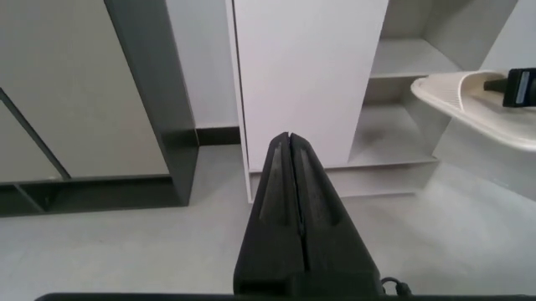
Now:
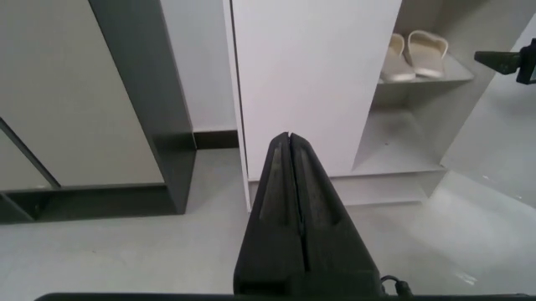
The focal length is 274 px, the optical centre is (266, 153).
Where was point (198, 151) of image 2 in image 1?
[200, 147]
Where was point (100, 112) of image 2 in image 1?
[110, 105]
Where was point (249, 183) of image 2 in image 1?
[251, 175]
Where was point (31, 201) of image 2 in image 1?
[42, 193]
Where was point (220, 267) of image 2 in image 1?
[223, 255]
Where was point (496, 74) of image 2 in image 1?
[481, 67]
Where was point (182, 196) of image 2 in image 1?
[186, 189]
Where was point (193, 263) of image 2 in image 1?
[197, 252]
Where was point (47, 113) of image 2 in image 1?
[61, 106]
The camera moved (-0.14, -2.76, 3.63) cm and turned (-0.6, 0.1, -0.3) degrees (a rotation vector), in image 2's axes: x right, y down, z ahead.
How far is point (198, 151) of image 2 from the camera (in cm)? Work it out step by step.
Same point in image 1: (200, 147)
Lens distortion: small
Without the rotation = (200, 147) rotated by (0.6, -0.1, 0.3) degrees = (200, 144)
Parallax in y = 144 - 151 = -7 px, too small to triangulate
Estimated depth ~ 98.6 cm
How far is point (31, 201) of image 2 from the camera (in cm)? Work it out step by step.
Same point in image 1: (42, 193)
Lens distortion: small
Without the rotation = (42, 193) rotated by (0.6, -0.1, 0.3) degrees = (41, 189)
Parallax in y = 189 - 201 = -12 px
Pixels from centre = 189 - 153 = 36 px
Depth = (focal length * move down - pixels from centre * move ahead) / parallax = (274 * (-2.76) - 36 * 3.63) / (-12) = (-756.24 - 130.68) / (-12) = -886.92 / (-12) = 73.9 cm
